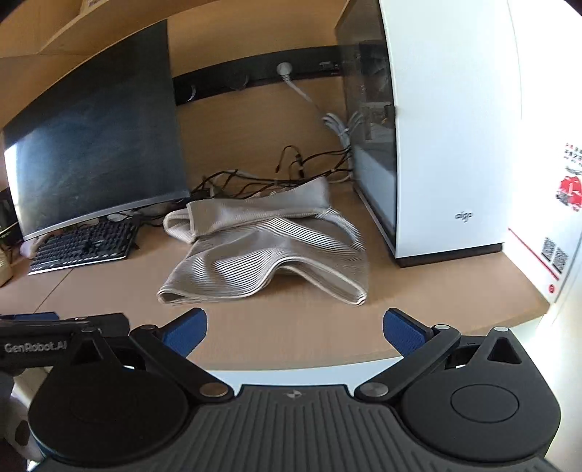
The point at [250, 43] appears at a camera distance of 54.8 centimetres.
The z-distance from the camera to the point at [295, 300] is 35.4 centimetres.
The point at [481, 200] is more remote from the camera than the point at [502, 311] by 5.1 centimetres.
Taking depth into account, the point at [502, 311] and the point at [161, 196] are 65.8 centimetres apart.
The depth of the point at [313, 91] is 61.9 centimetres.
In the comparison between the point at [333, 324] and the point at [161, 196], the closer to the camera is the point at [333, 324].
